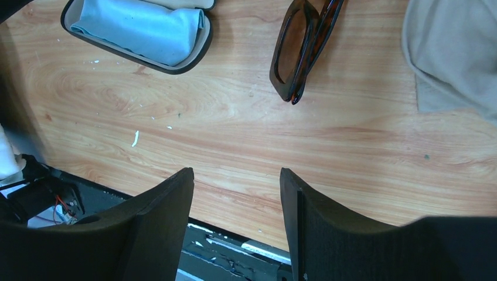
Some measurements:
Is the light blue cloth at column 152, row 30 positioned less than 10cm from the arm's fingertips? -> no
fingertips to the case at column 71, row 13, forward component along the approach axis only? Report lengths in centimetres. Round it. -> I'd say 17cm.
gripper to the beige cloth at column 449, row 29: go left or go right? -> right
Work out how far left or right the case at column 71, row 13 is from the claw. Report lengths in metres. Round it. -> Around 0.16m to the left.
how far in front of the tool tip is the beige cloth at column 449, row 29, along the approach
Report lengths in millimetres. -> 55mm along the approach axis.
